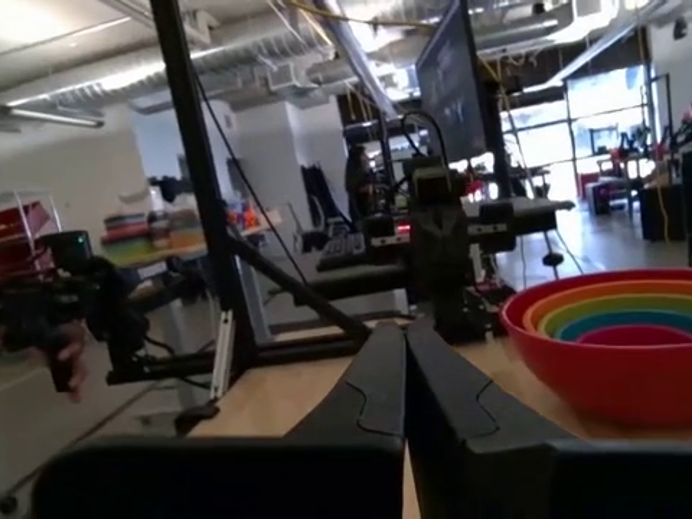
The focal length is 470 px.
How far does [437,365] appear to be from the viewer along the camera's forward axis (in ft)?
0.269

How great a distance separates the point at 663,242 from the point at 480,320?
3.657 meters

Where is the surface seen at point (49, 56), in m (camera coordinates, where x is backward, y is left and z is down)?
(-3.537, 2.231, -1.526)

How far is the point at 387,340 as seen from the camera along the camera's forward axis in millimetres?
95

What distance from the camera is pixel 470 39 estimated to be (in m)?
0.978

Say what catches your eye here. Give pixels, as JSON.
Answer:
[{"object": "bowls", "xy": [653, 339]}]

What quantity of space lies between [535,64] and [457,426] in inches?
197.85

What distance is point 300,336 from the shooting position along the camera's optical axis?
34.83 inches

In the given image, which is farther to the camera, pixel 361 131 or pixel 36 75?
pixel 361 131

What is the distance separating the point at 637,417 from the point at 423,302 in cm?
39.9

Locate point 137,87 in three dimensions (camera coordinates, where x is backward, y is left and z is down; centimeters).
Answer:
(-368.2, 163.1, -134.9)

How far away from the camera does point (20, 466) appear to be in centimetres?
212.1

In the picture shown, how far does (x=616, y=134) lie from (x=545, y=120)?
2.107ft

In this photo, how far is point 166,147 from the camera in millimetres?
3853

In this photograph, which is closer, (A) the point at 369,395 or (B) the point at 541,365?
(A) the point at 369,395

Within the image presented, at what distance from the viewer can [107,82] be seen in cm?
362.1

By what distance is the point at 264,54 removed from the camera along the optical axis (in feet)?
12.108

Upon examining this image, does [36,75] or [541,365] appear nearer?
[541,365]
